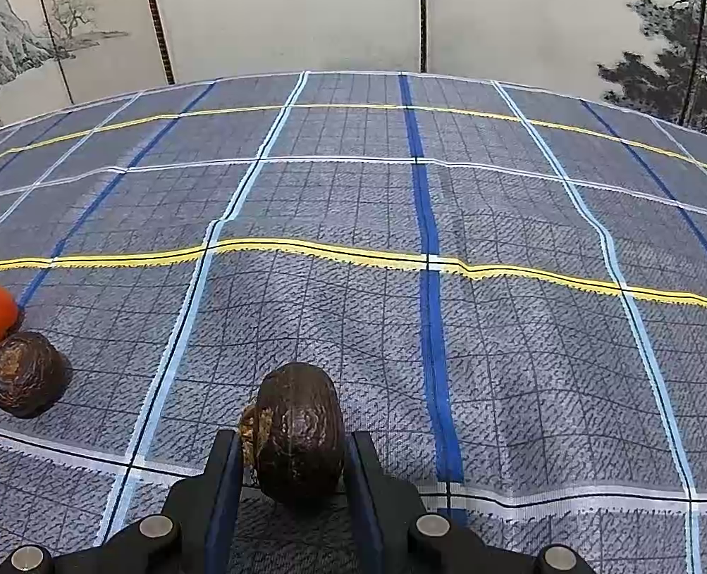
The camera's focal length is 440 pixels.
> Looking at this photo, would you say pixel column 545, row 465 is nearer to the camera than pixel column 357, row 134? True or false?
True
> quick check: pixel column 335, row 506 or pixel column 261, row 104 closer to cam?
Pixel column 335, row 506
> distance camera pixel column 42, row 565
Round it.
0.05 metres
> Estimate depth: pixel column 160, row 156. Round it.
0.30 metres
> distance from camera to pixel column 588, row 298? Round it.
0.18 metres
